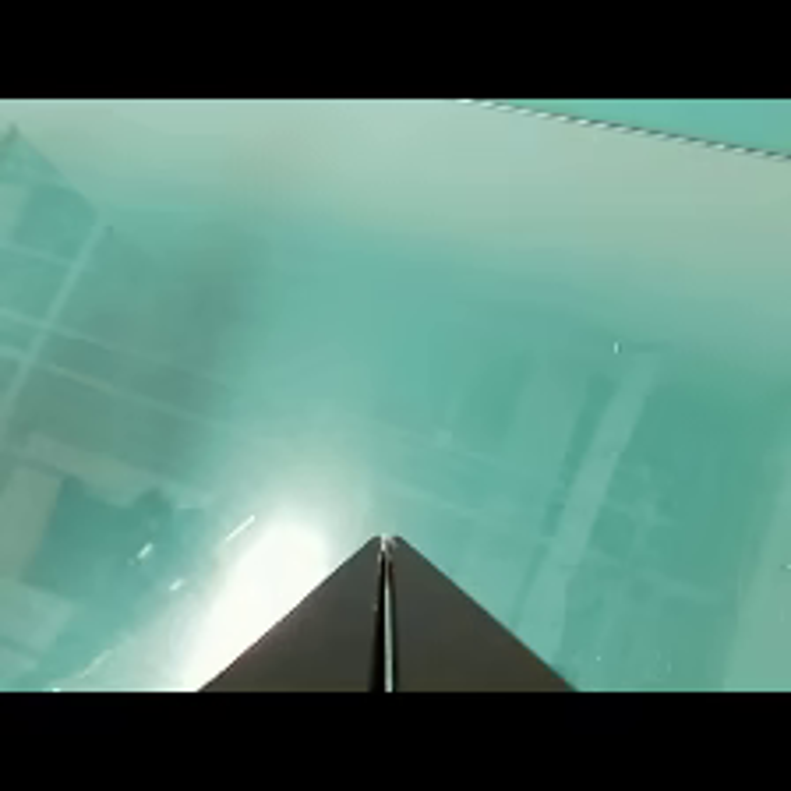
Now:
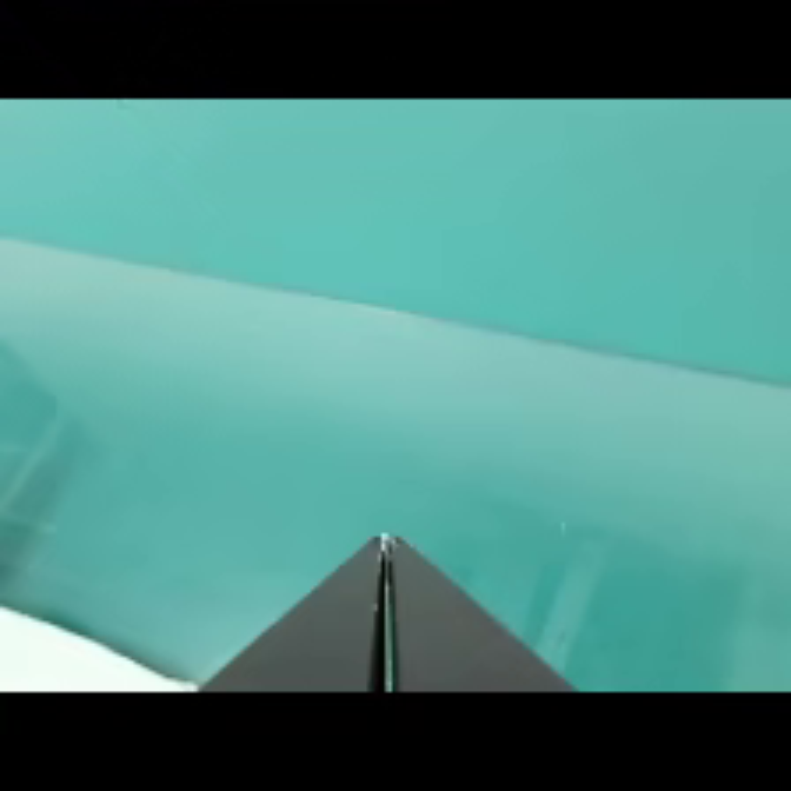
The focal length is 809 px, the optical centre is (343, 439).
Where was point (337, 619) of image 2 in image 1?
on the gripper
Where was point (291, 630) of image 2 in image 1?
on the gripper
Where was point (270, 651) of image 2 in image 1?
on the gripper
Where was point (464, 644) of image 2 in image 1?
on the gripper
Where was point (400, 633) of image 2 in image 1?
on the gripper
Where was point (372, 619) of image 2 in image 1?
on the gripper
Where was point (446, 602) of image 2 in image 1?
on the gripper
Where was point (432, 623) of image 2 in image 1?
on the gripper
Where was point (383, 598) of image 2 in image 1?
on the gripper
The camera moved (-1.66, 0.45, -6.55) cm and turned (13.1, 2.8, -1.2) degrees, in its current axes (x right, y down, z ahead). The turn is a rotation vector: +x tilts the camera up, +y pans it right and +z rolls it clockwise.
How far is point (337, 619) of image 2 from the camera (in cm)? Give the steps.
Match in image 1: it moves with the camera, so can't triangulate
Depth by eye ≈ 12.6 cm
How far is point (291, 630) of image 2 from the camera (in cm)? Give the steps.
Match in image 1: it moves with the camera, so can't triangulate
Depth by eye ≈ 12.2 cm
